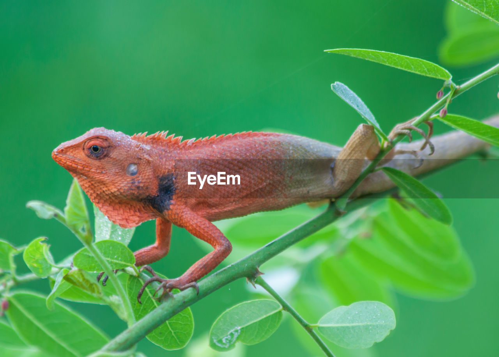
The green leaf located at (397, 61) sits 206mm from the camera.
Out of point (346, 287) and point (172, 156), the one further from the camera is point (346, 287).
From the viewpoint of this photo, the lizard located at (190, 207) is 255mm away.
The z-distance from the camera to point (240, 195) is 261mm.
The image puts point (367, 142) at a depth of 259mm.
